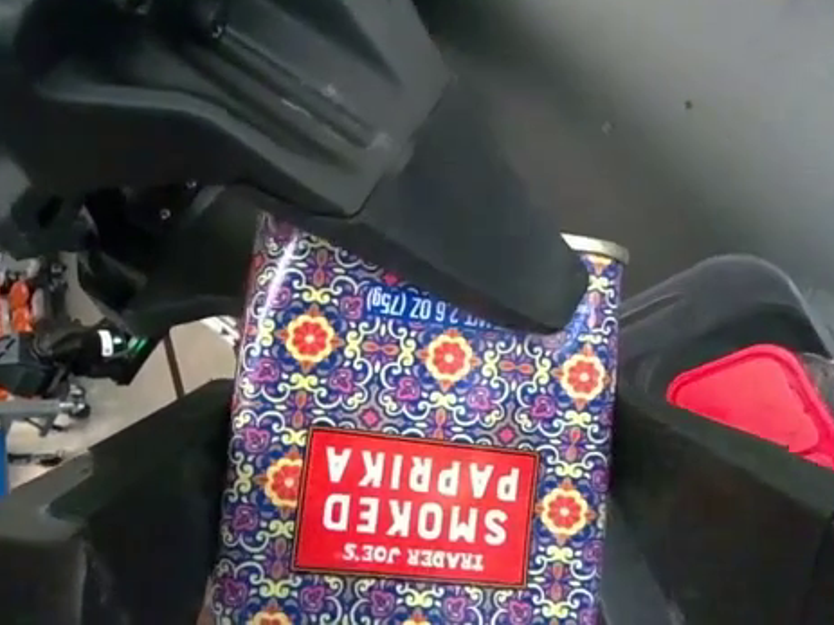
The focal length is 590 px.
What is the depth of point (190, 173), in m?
0.079
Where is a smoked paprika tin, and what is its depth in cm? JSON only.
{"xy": [418, 447], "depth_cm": 8.9}
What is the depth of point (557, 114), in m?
0.390
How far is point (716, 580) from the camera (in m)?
0.074
